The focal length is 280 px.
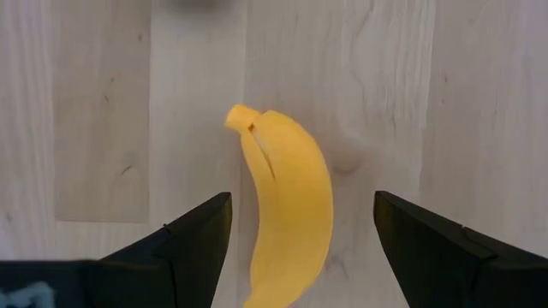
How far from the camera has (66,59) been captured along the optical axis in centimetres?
13.4

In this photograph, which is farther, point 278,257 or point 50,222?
point 50,222

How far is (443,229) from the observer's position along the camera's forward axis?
0.233ft

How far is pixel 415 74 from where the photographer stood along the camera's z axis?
13.9 centimetres

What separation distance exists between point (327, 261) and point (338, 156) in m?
0.055

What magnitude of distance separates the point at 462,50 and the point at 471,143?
0.048 m

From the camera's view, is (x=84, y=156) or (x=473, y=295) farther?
(x=84, y=156)

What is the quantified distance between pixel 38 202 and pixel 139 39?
9.6 centimetres

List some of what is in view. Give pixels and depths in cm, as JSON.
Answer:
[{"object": "banana", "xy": [291, 210], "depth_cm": 11.1}]

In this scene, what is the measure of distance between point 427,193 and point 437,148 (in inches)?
0.94

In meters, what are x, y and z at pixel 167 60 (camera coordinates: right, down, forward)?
(-0.053, -0.047, 0.135)

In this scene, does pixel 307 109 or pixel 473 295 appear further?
pixel 307 109

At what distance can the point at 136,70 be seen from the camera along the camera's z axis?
0.135 meters

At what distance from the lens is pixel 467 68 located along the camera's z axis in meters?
0.139

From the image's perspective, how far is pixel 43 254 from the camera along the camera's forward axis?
14.0cm

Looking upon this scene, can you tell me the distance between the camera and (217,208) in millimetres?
87

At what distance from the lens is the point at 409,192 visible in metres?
0.143

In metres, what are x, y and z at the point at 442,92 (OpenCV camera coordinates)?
(0.085, -0.032, 0.140)
